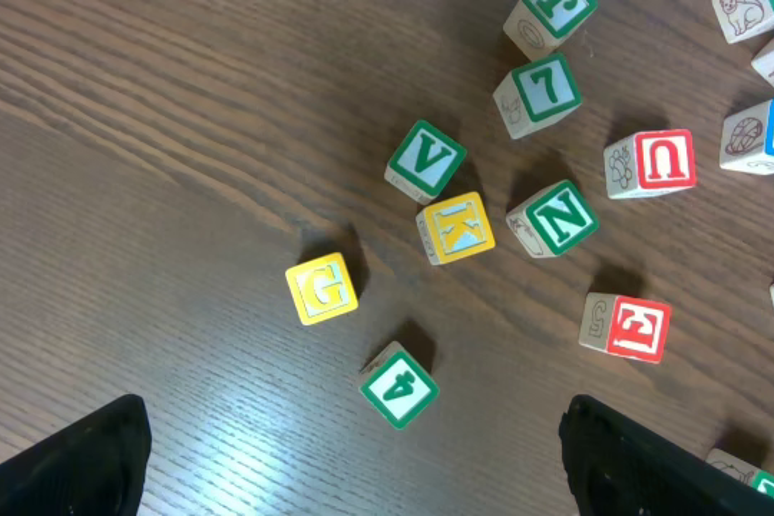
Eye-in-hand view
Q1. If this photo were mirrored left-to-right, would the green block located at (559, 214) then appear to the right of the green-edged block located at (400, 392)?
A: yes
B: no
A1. B: no

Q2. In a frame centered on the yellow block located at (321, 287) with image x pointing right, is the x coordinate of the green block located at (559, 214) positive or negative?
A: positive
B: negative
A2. A: positive

